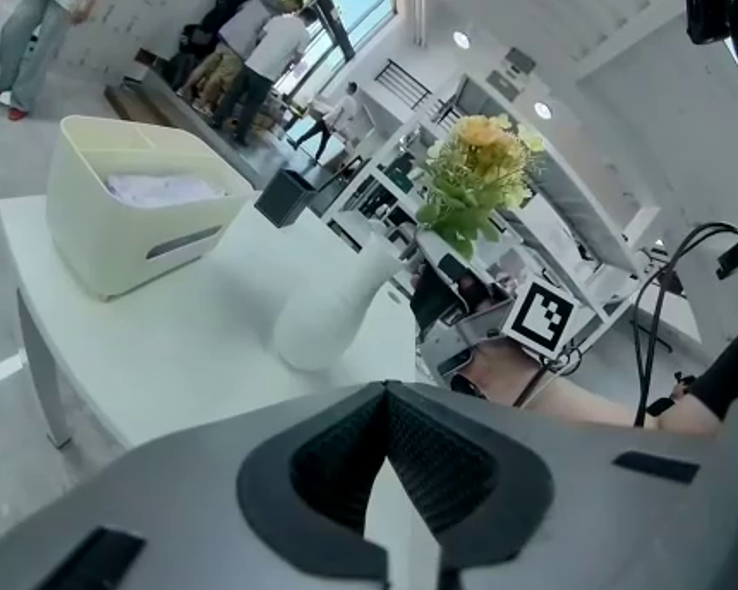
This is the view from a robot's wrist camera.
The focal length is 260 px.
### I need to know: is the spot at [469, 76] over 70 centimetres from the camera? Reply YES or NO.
YES

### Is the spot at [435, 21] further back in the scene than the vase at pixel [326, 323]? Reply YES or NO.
YES

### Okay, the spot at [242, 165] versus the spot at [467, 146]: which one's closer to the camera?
the spot at [467, 146]

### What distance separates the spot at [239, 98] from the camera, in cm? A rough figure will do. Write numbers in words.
one hundred ninety-six centimetres

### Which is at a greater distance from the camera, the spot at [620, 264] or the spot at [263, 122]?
the spot at [263, 122]

